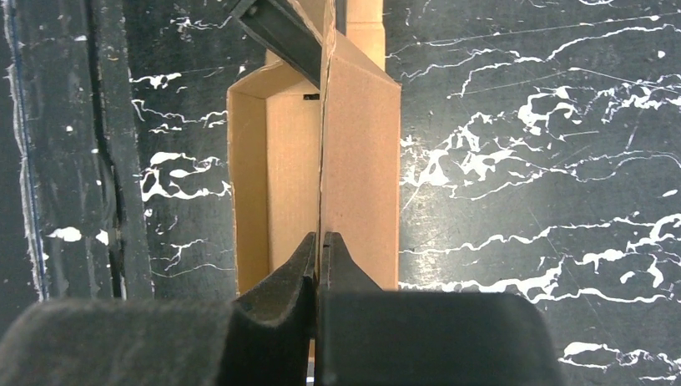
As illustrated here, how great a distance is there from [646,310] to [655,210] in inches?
2.99

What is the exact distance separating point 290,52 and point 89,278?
26.1 cm

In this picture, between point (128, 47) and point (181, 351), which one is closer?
point (181, 351)

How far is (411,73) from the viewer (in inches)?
11.06

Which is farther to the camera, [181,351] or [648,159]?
[648,159]

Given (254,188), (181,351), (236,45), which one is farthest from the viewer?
(236,45)

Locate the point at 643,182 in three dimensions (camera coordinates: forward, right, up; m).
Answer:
(0.267, 0.227, 0.008)

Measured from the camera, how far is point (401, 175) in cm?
28.3

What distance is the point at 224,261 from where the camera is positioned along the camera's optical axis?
0.974ft

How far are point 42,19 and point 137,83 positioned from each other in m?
0.102

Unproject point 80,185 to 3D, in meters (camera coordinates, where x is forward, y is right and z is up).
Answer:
(0.310, -0.225, 0.007)

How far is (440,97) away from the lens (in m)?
0.279

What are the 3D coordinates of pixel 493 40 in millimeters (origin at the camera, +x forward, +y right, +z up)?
(275, 117, 116)

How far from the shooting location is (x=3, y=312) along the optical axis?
1.029 ft

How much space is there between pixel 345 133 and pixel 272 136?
139 millimetres

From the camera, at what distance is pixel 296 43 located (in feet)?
0.743

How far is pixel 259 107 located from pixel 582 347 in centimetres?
30.5

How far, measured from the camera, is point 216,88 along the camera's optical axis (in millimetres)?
295

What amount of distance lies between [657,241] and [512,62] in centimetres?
17.3

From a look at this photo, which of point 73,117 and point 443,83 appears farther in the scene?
point 73,117

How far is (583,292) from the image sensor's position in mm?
272

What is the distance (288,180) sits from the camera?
0.271 meters

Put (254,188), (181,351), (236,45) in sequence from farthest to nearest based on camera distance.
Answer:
(236,45)
(254,188)
(181,351)
